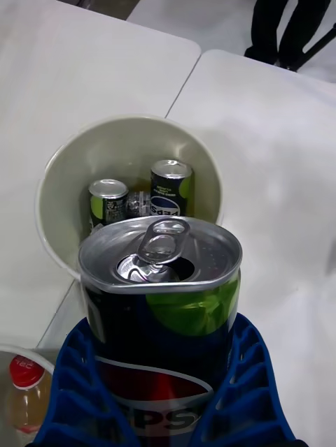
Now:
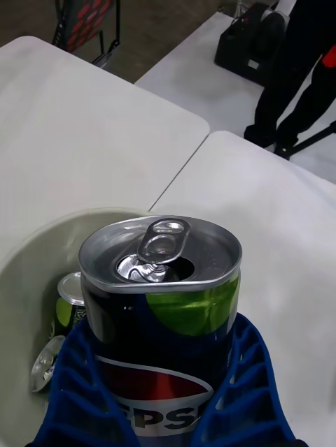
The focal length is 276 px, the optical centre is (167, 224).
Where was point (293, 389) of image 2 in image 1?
[294, 261]
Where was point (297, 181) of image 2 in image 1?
[291, 86]
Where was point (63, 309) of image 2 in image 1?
[96, 204]
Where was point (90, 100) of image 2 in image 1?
[83, 42]
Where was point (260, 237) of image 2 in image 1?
[257, 144]
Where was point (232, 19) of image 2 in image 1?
out of view
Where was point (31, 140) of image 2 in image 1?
[38, 91]
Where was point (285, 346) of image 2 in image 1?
[286, 229]
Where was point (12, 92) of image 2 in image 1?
[11, 48]
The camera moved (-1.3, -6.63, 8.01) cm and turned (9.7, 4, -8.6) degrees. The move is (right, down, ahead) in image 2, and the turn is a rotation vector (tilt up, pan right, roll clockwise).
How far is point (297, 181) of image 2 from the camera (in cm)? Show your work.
Match in image 1: (291, 86)
Lens distortion: small
Without the rotation = (291, 86) rotated by (-9.7, -4, 8.6) degrees = (276, 160)
Disparity in x = 276 - 297 = -21 px
Pixels from centre = 276 - 167 = 109 px
Depth = (focal length * move right - pixels from centre * move ahead) / disparity = (276 * (-1.3) - 109 * 8.01) / (-21) = (-358.8 - 873.09) / (-21) = -1231.89 / (-21) = 58.7 cm
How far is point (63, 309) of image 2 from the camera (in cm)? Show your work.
Match in image 1: (96, 204)
Lens distortion: small
Without the rotation = (96, 204) rotated by (-9.7, -4, 8.6) degrees = (76, 239)
Disparity in y = 239 - 309 = -70 px
Pixels from centre = 239 - 224 = 15 px
Depth = (focal length * move down - pixels from centre * move ahead) / disparity = (276 * (-6.63) - 15 * 8.01) / (-70) = (-1829.88 - 120.15) / (-70) = -1950.03 / (-70) = 27.9 cm
